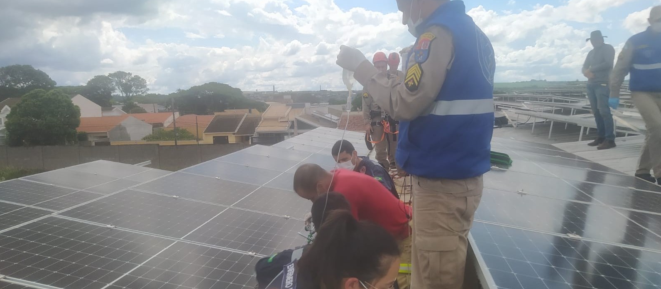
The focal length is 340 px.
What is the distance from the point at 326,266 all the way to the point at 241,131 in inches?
1336

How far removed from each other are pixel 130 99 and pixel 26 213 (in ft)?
209

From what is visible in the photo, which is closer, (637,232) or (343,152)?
(637,232)

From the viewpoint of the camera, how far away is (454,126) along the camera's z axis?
5.37 ft

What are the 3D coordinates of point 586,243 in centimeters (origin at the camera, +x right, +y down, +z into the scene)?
(188, 72, 252)

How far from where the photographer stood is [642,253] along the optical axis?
2.41 meters

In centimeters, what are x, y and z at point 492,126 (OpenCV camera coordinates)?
(82, -9, 173)

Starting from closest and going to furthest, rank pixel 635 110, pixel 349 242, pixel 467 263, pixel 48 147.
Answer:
pixel 349 242
pixel 467 263
pixel 635 110
pixel 48 147

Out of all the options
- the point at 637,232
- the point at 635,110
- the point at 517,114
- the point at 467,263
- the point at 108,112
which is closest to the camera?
the point at 467,263

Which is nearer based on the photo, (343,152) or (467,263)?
(467,263)

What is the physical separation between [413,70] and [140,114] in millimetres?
47589

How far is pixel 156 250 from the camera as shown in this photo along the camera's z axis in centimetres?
307

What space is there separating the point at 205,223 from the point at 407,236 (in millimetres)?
2155

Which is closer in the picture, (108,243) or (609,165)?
(108,243)

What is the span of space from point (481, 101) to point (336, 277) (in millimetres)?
1063

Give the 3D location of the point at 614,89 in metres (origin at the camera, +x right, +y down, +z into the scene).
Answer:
(4.26, -0.82, 5.14)

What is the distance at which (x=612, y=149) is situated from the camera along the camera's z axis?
22.3 ft

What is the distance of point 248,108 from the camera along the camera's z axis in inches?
1712

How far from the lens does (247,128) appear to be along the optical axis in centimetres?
3421

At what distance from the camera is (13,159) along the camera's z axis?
27.9 metres

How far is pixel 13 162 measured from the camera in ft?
91.5

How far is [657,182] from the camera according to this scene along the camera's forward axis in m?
4.60

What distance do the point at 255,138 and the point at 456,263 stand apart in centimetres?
2979
